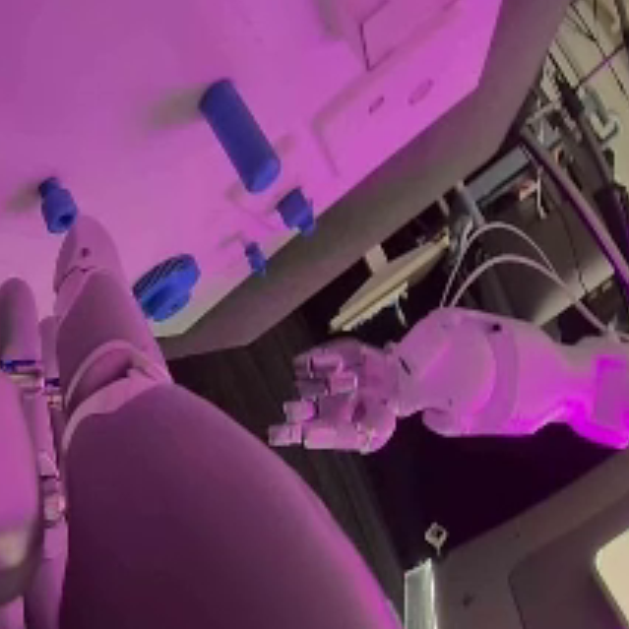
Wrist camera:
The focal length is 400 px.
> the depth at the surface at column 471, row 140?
22.2in.
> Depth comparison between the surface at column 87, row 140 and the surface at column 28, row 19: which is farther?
The surface at column 87, row 140.
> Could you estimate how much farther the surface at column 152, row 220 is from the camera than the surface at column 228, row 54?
2.3in.
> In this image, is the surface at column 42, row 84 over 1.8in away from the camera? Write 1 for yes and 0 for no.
1
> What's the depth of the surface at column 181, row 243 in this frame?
10.6in.
